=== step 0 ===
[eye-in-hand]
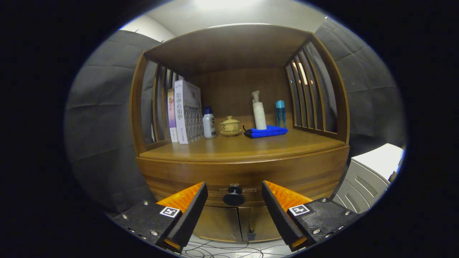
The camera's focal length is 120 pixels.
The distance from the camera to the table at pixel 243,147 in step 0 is 278 millimetres.
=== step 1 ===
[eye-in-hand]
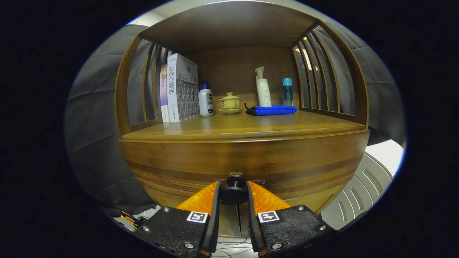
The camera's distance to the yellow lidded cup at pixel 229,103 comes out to 358 millimetres.
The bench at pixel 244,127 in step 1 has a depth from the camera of 184 millimetres.
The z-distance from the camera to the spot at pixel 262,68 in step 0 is 491 millimetres.
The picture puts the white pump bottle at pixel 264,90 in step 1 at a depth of 369 millimetres.
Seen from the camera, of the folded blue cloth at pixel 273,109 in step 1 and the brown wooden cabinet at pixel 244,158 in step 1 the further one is the folded blue cloth.
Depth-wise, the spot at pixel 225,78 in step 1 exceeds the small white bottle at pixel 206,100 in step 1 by 100 millimetres.
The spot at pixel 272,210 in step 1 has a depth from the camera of 72 millimetres.
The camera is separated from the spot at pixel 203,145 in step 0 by 337 millimetres.
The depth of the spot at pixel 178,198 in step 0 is 96 millimetres.
